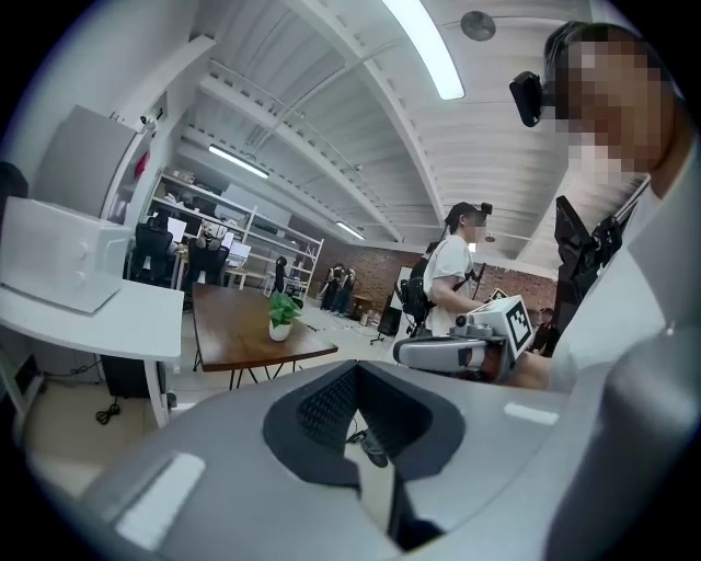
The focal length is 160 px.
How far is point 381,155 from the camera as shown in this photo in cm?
201.8

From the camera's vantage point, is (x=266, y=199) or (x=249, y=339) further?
(x=266, y=199)

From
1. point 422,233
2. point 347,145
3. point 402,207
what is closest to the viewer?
point 347,145

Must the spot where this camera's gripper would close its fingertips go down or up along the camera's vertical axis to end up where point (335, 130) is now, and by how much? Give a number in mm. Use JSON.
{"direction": "up", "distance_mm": 2024}

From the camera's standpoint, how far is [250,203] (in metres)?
3.863

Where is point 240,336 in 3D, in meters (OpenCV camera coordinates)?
(-0.466, 0.236, 0.586)

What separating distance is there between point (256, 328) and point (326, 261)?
5.536 metres

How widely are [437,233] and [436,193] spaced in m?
1.858

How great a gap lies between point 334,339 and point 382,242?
3416mm

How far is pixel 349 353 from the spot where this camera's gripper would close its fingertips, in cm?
262.5

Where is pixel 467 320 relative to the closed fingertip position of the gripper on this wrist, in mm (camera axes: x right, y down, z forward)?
(161, 8, 107)

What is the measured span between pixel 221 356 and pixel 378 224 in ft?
13.565

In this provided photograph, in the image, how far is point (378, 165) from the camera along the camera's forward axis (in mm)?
2267

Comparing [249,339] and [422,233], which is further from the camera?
[422,233]

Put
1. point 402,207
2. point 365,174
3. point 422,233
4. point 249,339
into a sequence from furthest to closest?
point 422,233 → point 402,207 → point 365,174 → point 249,339

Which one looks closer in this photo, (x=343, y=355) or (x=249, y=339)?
(x=249, y=339)

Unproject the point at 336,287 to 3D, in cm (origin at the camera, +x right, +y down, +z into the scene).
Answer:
(-50.8, 24.3, 490.4)

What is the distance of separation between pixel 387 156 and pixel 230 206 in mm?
3016

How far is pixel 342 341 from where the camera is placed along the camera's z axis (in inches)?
115.08

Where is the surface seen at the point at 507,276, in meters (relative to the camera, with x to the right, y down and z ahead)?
(3.596, -0.065, 3.077)

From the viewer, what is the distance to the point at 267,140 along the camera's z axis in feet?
7.030

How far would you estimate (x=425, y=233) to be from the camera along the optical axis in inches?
163.94

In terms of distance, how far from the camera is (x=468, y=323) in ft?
0.701

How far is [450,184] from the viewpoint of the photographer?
2108mm

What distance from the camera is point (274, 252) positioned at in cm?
470.9

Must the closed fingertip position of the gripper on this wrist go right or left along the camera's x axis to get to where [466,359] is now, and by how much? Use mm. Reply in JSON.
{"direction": "right", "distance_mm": 120}

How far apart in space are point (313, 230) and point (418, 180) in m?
3.626
